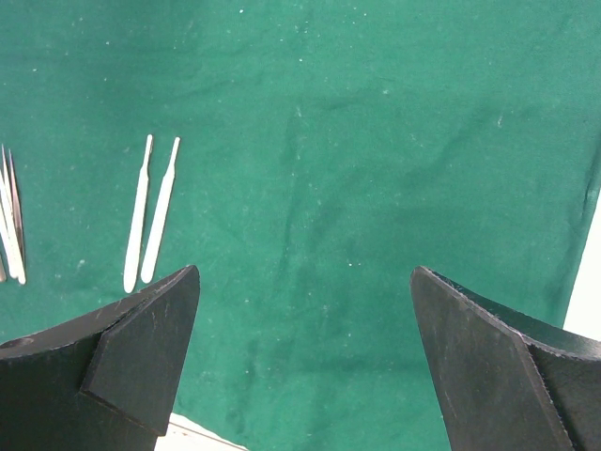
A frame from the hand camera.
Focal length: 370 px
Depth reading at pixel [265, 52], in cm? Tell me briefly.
Measured from the camera, pixel [265, 52] is 26.1 cm away.

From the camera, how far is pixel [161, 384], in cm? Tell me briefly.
In this image, the depth of pixel [161, 384] is roughly 11.1 cm.

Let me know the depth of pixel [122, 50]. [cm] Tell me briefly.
Relative to the camera, pixel [122, 50] sits at a depth of 29.8 cm.

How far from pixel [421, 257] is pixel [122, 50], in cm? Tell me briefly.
Measured point to point, pixel [122, 50] and pixel [421, 257] are 28.5 cm apart.

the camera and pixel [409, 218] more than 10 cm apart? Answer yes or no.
Yes

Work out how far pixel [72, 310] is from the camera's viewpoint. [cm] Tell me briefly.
From the lens, pixel [72, 310] is about 34.6 cm away.

